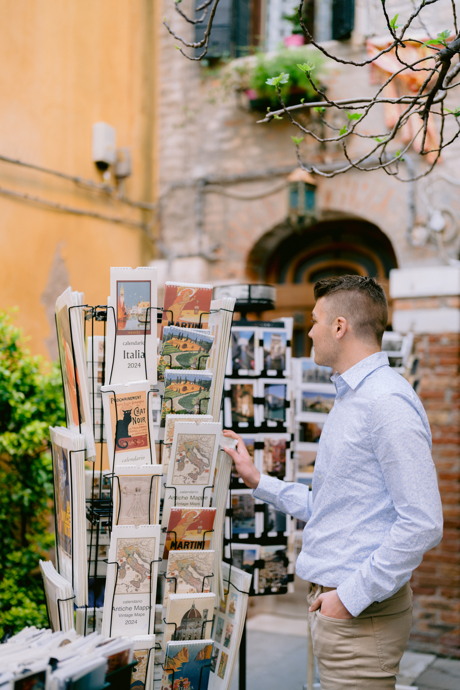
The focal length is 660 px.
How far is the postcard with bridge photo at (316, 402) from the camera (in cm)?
369.9
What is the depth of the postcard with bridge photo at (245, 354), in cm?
314.6
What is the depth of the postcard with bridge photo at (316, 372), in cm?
374.8
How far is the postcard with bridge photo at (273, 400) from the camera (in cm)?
318.4
